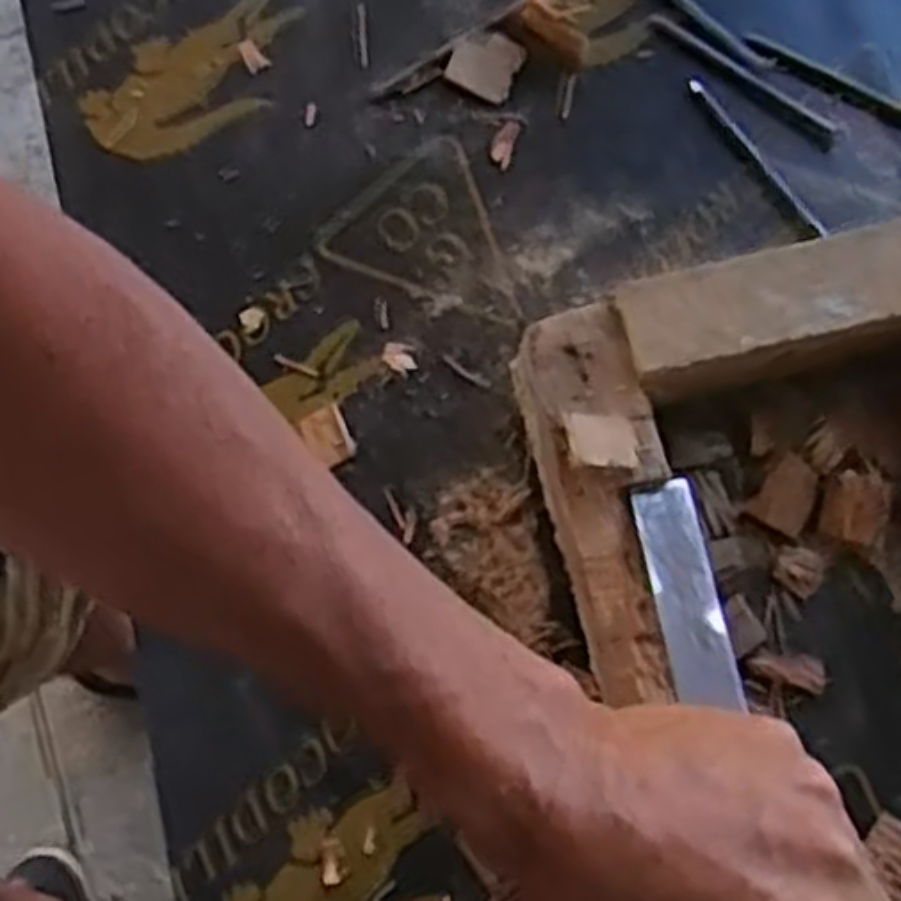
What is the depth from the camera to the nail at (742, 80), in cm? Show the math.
Opposite edges: (649, 14), (834, 138)
Physical span across the line of sight: about 10.2 cm
Span in the image = sqrt((834 - 649)^2 + (138 - 14)^2) = 223 px
Focal length: about 1210 px
Distance = focal length * physical span / span in the image = 1210 * 10.2 / 223 = 55.3 cm
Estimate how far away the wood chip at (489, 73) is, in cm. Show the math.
Opposite edges: (451, 51), (514, 80)
Physical span across the line of sight: about 3.1 cm
Span in the image = sqrt((514 - 451)^2 + (80 - 51)^2) = 69 px
Distance = focal length * physical span / span in the image = 1210 * 3.1 / 69 = 54.4 cm
